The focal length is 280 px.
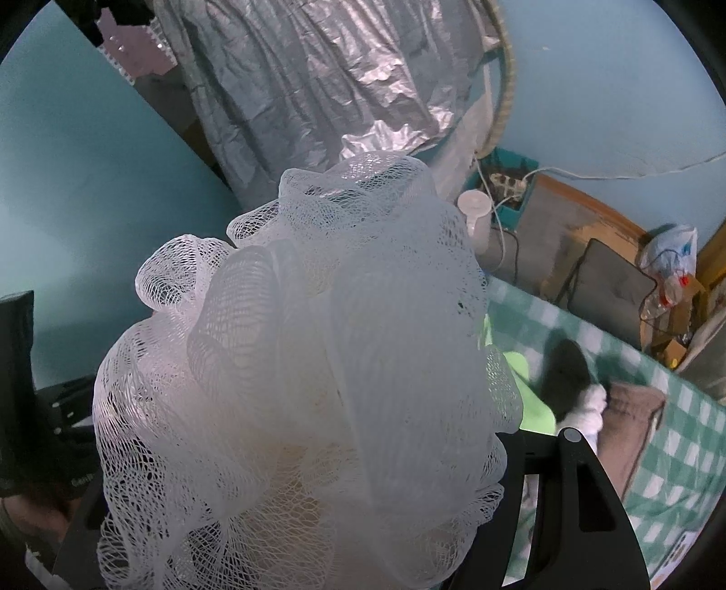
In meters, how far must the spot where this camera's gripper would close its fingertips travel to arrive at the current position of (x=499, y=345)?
0.211

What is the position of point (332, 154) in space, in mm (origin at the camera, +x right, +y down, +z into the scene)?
(-31, -229, 422)

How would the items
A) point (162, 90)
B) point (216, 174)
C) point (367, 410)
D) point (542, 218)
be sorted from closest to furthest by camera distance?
point (367, 410)
point (162, 90)
point (216, 174)
point (542, 218)

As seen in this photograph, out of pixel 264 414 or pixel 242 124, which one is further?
pixel 242 124

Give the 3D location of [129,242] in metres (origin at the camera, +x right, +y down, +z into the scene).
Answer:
(-0.293, -0.068, 0.281)

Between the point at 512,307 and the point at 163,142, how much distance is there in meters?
0.462

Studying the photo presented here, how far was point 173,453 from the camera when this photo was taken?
0.053 meters

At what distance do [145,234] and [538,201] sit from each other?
4.514ft

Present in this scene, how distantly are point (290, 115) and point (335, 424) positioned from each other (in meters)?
0.401

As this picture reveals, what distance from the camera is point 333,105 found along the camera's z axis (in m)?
0.367

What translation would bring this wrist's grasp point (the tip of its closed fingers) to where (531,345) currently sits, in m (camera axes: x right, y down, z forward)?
(0.192, 0.019, 0.124)

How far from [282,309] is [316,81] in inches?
16.13

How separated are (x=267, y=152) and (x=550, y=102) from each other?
103.4 cm

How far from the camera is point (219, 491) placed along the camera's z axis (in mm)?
51

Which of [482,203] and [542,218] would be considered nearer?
[482,203]

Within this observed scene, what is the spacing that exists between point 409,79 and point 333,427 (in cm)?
46.5

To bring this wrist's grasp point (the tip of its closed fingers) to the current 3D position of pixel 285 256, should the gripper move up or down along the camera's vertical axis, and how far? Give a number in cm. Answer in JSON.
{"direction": "up", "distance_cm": 4.5}

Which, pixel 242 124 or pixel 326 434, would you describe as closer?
pixel 326 434

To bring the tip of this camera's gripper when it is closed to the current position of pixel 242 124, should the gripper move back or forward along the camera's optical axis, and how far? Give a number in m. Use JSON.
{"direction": "forward", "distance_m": 0.169}

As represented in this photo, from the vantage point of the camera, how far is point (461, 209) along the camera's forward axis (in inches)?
33.81

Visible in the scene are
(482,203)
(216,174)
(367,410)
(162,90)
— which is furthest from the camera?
(482,203)

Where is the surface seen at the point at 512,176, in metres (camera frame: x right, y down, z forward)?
(0.707, -0.516, 1.008)

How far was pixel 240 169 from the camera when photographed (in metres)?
0.328

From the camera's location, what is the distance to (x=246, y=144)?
1.054 feet

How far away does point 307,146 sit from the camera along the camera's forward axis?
0.383 meters

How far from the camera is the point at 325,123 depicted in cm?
37.6

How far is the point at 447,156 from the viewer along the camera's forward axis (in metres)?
0.828
